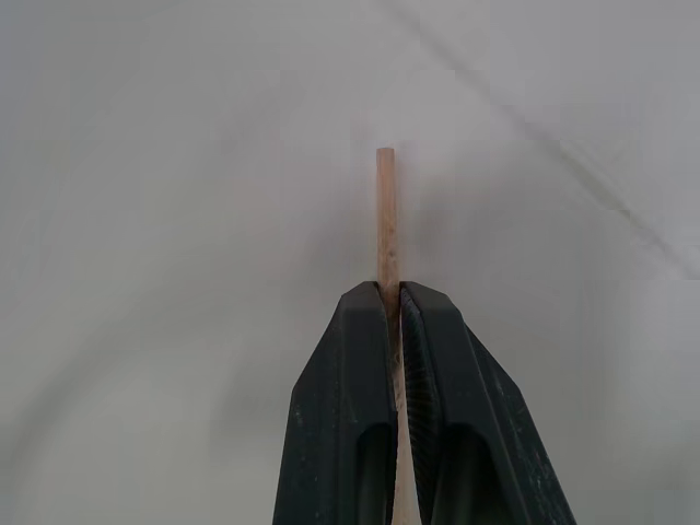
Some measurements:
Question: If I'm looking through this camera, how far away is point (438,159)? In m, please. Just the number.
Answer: 0.118

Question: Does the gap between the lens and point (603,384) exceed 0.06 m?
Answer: Yep

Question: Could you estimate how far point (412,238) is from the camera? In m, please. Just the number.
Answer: 0.112

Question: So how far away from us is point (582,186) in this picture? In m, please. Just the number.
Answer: 0.123

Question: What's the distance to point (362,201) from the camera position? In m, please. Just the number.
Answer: 0.114

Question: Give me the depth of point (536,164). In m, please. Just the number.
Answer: 0.122

